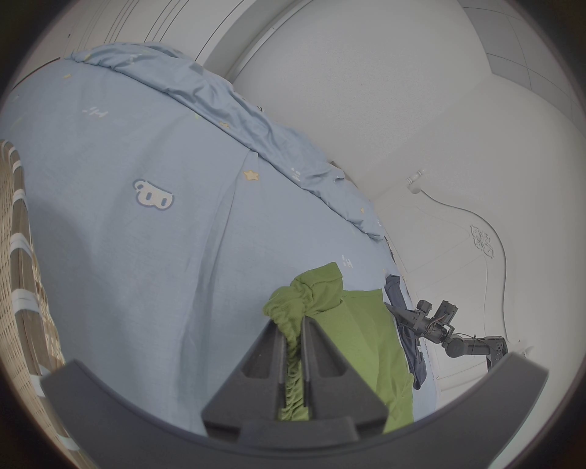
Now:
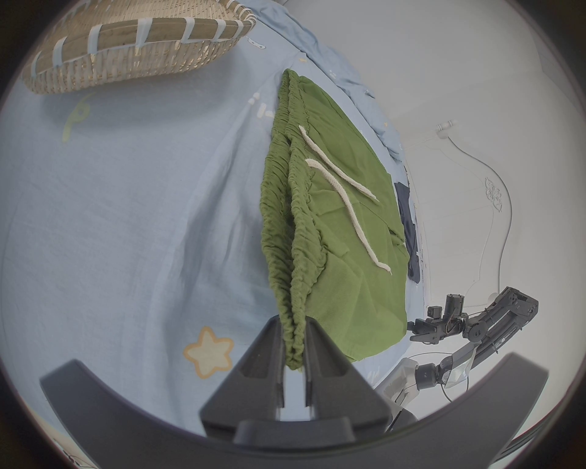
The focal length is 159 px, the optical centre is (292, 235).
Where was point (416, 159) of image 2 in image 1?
[393, 222]
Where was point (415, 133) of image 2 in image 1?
[386, 192]
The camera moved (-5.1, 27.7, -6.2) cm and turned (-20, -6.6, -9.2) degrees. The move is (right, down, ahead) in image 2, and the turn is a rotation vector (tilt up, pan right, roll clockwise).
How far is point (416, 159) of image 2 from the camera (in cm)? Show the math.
In image 1: (393, 222)
Lens distortion: too large to triangulate
Depth by eye ≈ 96.0 cm
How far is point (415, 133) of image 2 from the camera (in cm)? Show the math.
In image 1: (386, 192)
Lens distortion: too large to triangulate
Depth by eye ≈ 100.2 cm
